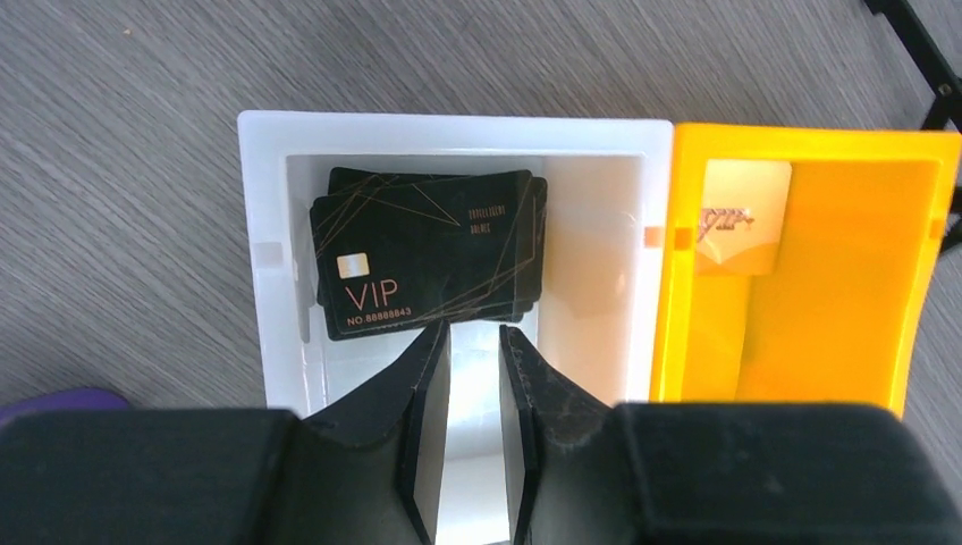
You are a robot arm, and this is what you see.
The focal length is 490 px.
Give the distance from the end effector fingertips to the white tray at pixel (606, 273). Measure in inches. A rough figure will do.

2

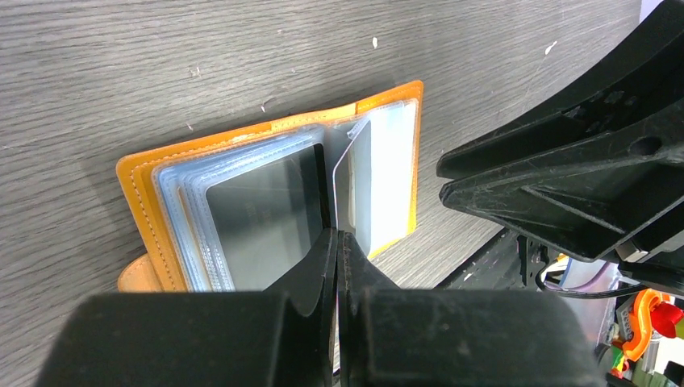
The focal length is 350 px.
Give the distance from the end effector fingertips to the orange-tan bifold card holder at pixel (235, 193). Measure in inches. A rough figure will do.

2

